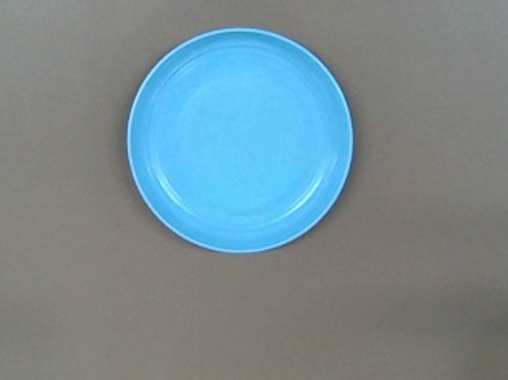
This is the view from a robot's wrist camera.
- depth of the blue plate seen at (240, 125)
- 21.8 inches
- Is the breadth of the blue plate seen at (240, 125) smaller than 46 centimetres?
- Yes
